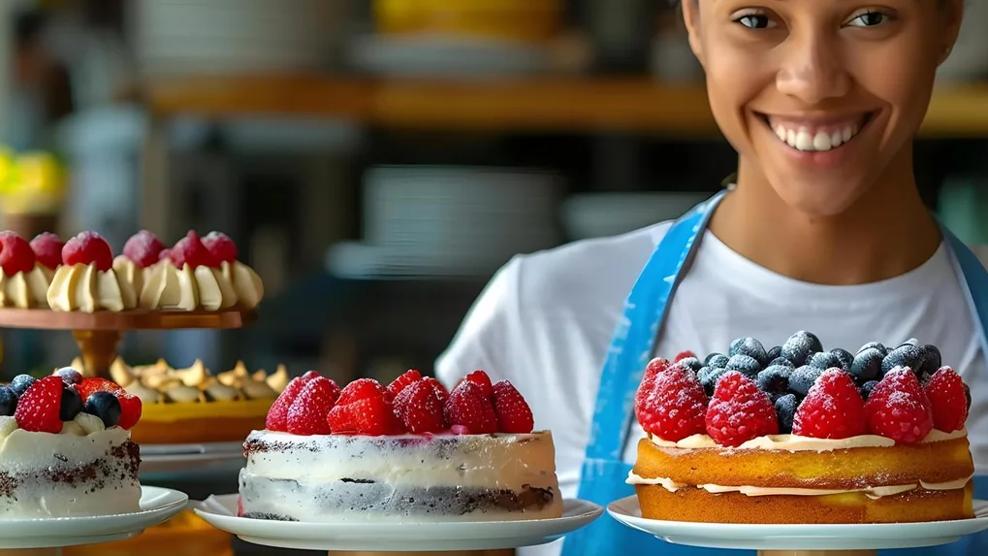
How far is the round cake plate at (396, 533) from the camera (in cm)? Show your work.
Edges: (193, 510), (597, 517)
Actual size ≈ 17.9 cm
Size in the image = √((597 − 193)² + (517 − 510)²) = 404 px
Focal length ≈ 3310 px
Distance = focal length × actual size ÷ size in the image = 3310 × 17.9 ÷ 404 = 146.7 cm
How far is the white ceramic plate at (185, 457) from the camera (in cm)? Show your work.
Edges: (140, 460), (243, 456)
Actual size ≈ 5.1 cm
Size in the image = √((243 − 140)² + (460 − 456)²) = 103 px
Distance = focal length × actual size ÷ size in the image = 3310 × 5.1 ÷ 103 = 163.9 cm
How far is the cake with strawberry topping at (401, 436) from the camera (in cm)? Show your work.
Edges: (244, 448), (552, 444)
Actual size ≈ 14.1 cm
Size in the image = √((552 − 244)² + (448 − 444)²) = 308 px
Distance = focal length × actual size ÷ size in the image = 3310 × 14.1 ÷ 308 = 151.5 cm
